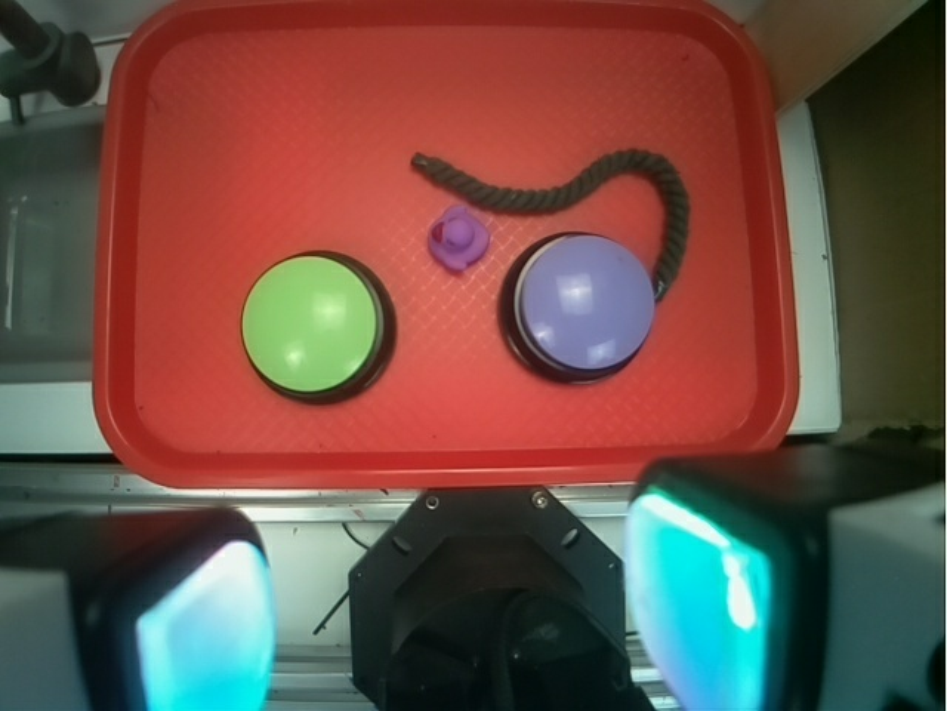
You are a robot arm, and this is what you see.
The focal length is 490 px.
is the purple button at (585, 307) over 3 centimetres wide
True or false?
true
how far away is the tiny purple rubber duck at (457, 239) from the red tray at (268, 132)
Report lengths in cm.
13.9 centimetres
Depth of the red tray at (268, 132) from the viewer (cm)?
29.0 centimetres
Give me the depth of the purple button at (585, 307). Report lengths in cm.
25.2 centimetres
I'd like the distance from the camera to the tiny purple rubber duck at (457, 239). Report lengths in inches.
10.4 inches
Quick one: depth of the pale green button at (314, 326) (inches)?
9.9 inches
